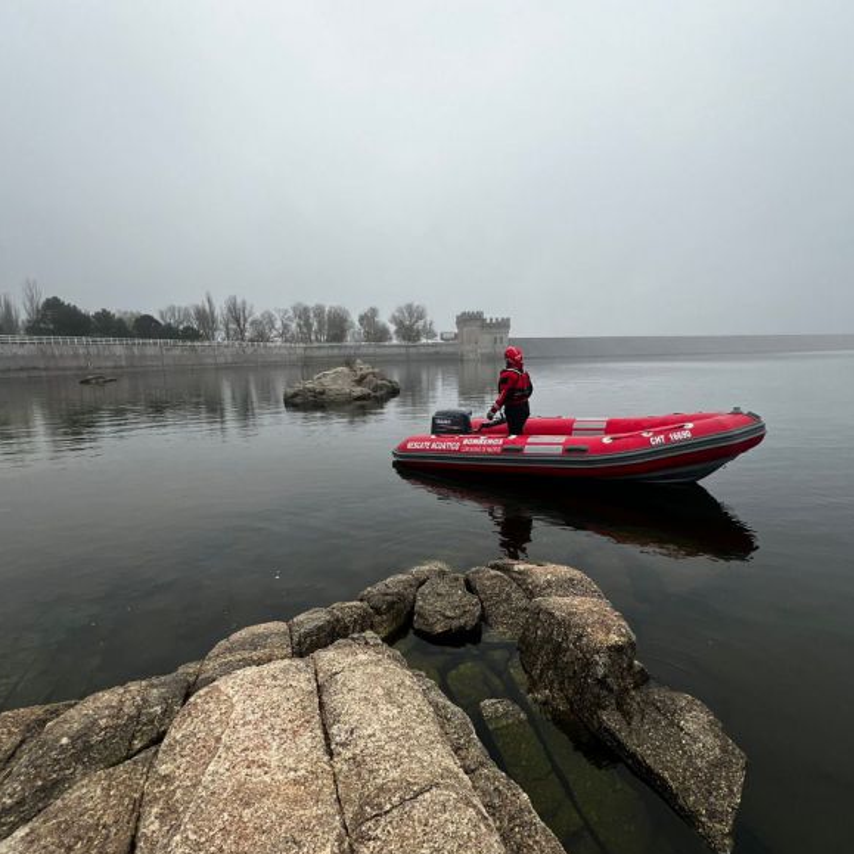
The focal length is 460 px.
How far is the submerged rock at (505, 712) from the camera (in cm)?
376.0
